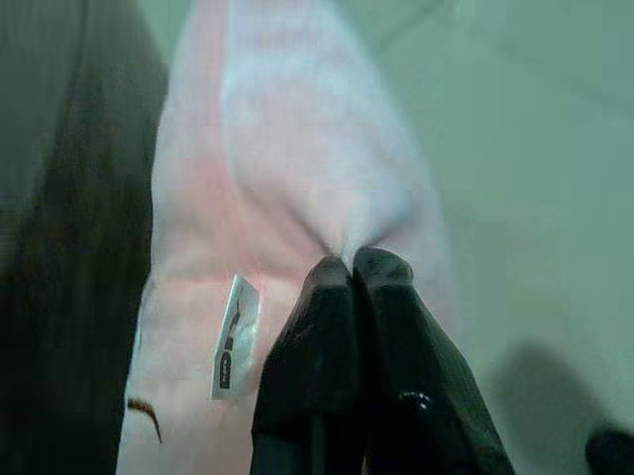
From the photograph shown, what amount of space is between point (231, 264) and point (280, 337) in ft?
0.19

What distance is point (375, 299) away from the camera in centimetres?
7.2

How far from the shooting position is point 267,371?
0.218 feet

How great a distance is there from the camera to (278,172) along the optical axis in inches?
4.62

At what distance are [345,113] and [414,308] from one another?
7.5cm

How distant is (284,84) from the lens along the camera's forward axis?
0.451 ft

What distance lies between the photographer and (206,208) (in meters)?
0.14

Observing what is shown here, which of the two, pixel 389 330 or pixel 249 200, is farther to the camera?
pixel 249 200

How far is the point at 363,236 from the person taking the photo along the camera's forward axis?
0.10 meters

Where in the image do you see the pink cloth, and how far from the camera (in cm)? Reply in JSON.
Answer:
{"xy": [296, 147], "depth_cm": 12.0}

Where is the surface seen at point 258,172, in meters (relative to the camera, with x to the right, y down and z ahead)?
(-0.018, -0.019, 0.122)

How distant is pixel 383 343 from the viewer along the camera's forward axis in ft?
0.21

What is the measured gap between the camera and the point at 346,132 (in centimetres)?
12.2

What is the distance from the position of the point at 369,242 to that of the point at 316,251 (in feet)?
0.05

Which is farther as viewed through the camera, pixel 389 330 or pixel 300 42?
pixel 300 42

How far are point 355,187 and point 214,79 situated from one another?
2.76 inches

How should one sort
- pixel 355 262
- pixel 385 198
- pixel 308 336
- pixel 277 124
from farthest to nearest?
pixel 277 124, pixel 385 198, pixel 355 262, pixel 308 336

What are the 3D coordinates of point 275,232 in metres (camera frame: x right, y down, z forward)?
(-0.012, -0.001, 0.115)
